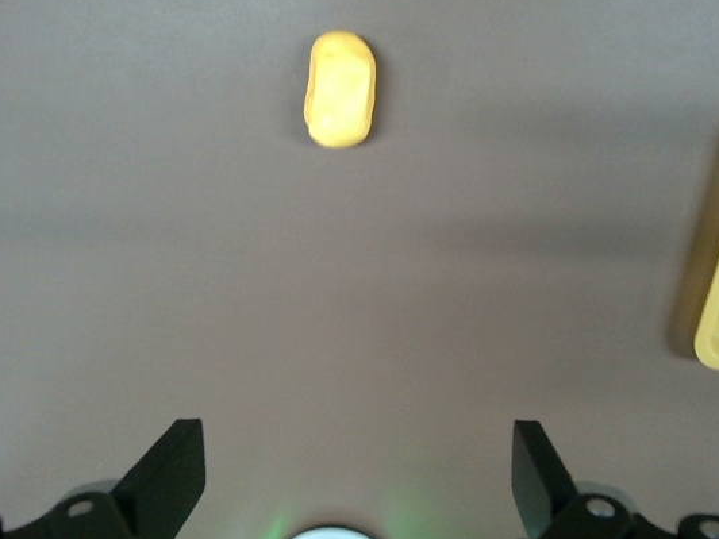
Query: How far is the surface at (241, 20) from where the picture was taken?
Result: Relative to the camera, the surface at (241, 20) sits at a depth of 0.448 metres.
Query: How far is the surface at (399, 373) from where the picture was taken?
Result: Relative to the camera, the surface at (399, 373) sits at a depth of 0.561 metres.
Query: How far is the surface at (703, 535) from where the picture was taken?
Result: Relative to the camera, the surface at (703, 535) sits at a depth of 0.091 metres.
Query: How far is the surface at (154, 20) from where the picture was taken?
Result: Relative to the camera, the surface at (154, 20) sits at a depth of 0.454 metres.
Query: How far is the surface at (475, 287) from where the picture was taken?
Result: Relative to the camera, the surface at (475, 287) sits at a depth of 0.516 metres.
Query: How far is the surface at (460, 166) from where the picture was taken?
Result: Relative to the camera, the surface at (460, 166) sits at a depth of 0.475 metres.
